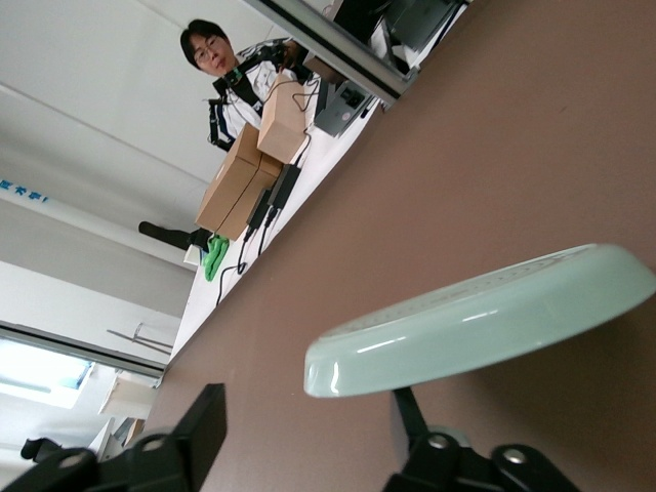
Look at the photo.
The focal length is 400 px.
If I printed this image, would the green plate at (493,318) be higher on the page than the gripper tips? yes
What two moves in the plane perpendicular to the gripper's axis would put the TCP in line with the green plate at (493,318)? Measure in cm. 6.5 cm right; 4.2 cm up
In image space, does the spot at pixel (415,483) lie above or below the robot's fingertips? below
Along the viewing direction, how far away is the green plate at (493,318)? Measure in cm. 13.2 cm
